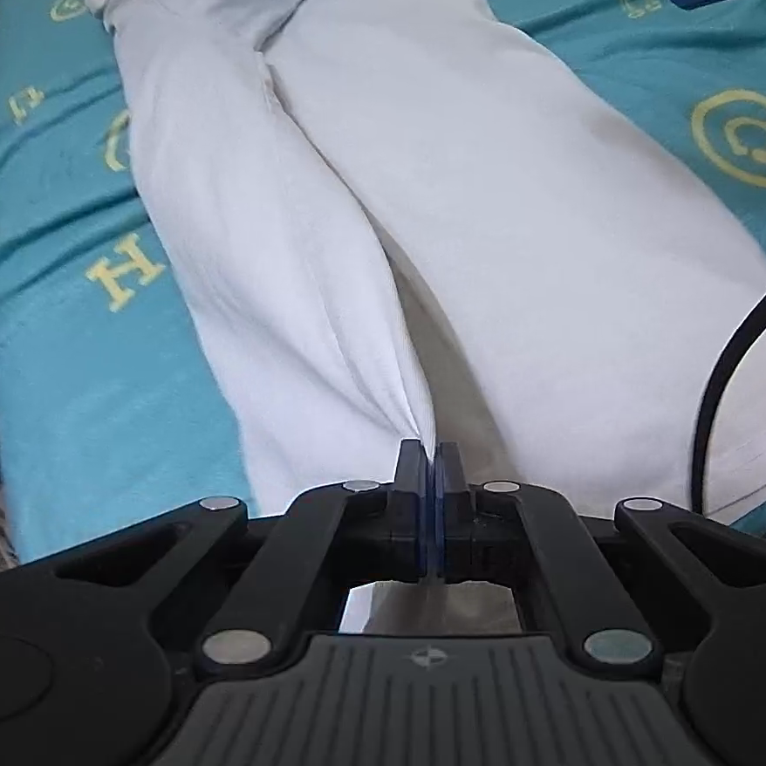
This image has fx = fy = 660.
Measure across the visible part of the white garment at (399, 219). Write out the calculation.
Physical size ≈ 24.6 cm
Edge pixels: (188, 300), (637, 129)
Apparent size = √((637 − 188)² + (300 − 129)²) = 480 px
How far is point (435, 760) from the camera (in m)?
0.045
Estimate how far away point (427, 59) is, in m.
0.375
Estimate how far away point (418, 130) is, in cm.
35.1
